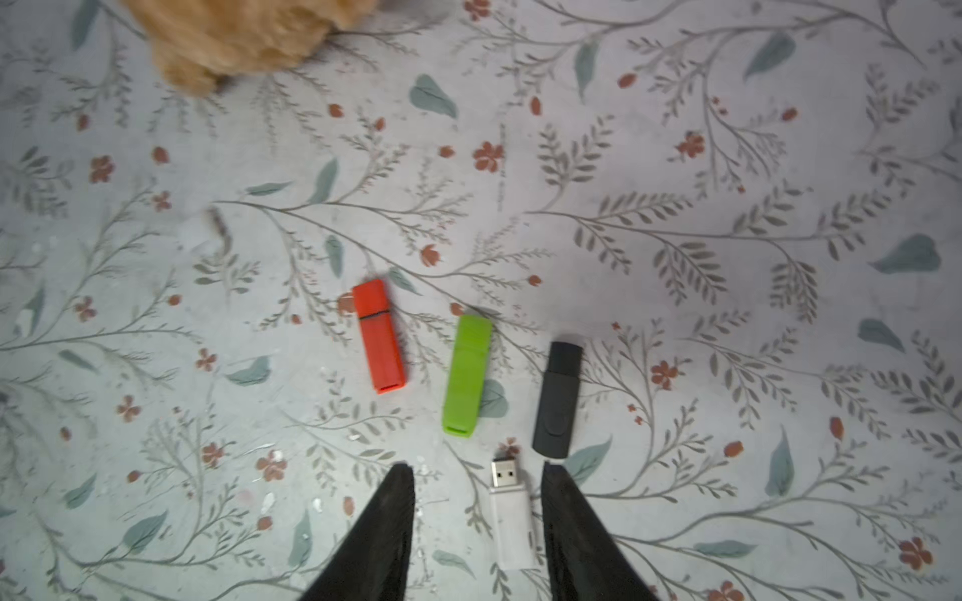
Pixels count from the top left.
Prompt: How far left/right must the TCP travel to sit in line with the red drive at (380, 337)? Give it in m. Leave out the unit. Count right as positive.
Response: -0.053

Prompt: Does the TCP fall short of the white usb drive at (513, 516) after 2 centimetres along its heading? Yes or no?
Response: Yes

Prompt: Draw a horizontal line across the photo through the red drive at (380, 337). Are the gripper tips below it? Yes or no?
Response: Yes

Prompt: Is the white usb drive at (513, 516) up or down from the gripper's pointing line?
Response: down

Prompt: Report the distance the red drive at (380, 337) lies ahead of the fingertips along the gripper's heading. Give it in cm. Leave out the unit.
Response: 8.9

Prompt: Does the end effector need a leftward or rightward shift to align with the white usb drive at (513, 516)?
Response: right

